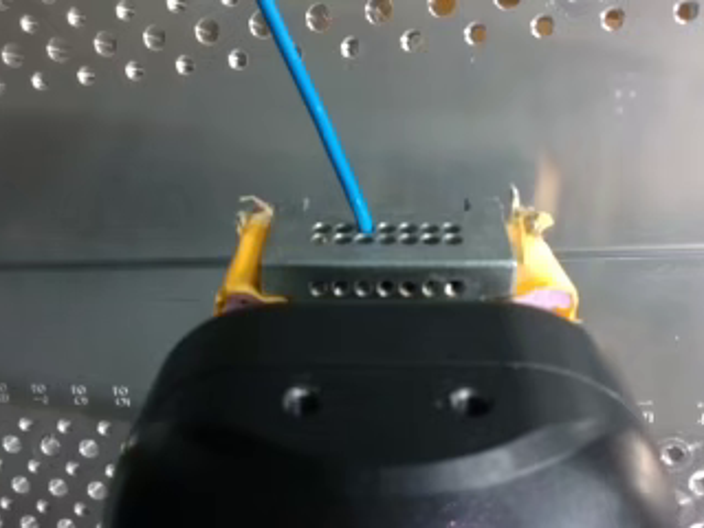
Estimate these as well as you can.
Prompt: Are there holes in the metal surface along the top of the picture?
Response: Yes, lots of them.

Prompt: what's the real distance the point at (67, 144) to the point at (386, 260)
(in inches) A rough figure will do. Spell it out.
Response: seven inches

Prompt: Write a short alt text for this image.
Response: A blue cable meets a small metal block with rows of holes, held between two yellow-tipped gripper fingers over a metal surface.

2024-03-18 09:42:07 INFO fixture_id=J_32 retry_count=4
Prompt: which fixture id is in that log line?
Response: J_32

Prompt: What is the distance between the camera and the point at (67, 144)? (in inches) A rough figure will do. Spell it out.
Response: ten inches

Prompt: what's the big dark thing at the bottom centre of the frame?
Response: Black housing, likely part of the gripper

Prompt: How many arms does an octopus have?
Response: An octopus has eight arms.

